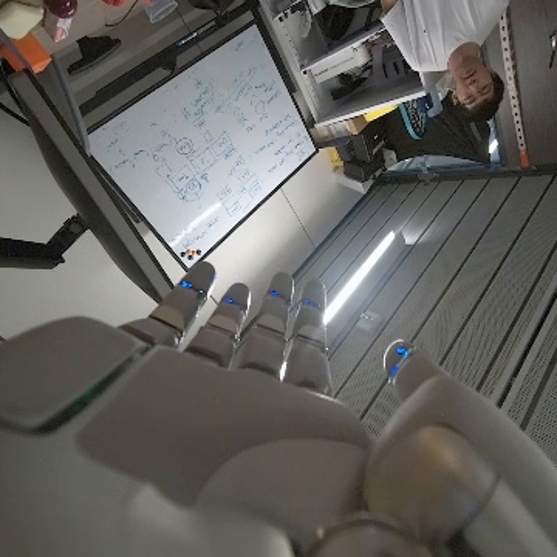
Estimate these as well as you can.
### The length of the whiteboard is what?
[a] 107 cm [b] 210 cm [c] 54 cm
[a] 107 cm

### please estimate depth for the whiteboard
[a] 404 cm [b] 185 cm [c] 85 cm [d] 881 cm
[b] 185 cm

